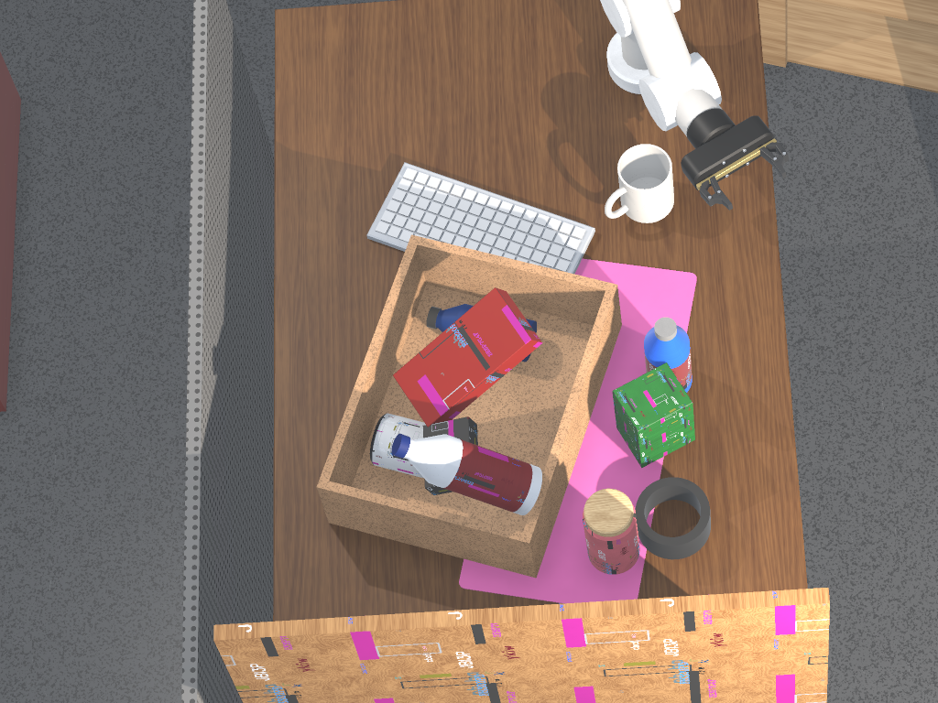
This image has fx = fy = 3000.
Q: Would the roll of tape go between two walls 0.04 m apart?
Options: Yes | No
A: No
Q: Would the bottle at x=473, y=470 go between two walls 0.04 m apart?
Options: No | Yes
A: No
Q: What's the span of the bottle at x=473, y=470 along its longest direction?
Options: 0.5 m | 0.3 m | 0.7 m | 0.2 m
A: 0.2 m
